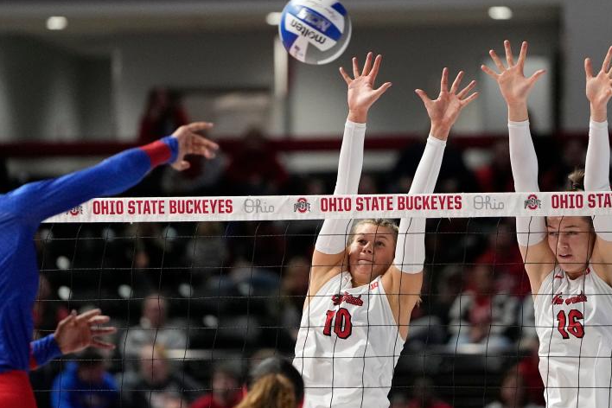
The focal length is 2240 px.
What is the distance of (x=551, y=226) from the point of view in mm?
10845

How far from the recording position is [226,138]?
28.8 metres

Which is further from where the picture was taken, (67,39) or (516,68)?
(67,39)

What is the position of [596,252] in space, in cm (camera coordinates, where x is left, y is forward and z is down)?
(-137, 1059, 23)

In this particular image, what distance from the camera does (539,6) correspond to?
84.1 ft

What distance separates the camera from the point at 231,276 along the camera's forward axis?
23.0 meters

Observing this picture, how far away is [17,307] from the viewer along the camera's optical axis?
7.54 meters

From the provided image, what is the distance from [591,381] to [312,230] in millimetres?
13657

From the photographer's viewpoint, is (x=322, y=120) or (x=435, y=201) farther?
(x=322, y=120)

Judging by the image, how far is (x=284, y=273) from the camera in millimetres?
22306

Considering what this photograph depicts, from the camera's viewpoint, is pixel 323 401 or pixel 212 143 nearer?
pixel 212 143

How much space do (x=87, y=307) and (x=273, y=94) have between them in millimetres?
10491

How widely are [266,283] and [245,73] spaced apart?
8.76 metres

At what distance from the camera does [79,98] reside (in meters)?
35.6

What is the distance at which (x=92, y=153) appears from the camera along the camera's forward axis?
1101 inches

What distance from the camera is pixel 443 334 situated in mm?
20383

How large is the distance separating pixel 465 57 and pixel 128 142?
5096 millimetres

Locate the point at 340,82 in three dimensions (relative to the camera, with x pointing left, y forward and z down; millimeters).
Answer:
(-476, 31263, -1695)

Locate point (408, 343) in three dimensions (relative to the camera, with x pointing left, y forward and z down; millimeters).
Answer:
(-911, 19909, 1242)

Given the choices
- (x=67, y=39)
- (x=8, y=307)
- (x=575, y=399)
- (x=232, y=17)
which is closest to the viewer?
(x=8, y=307)

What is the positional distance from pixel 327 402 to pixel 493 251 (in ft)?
38.4

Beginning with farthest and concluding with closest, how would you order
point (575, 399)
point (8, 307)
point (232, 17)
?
point (232, 17) → point (575, 399) → point (8, 307)

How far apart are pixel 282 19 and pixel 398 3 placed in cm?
1271
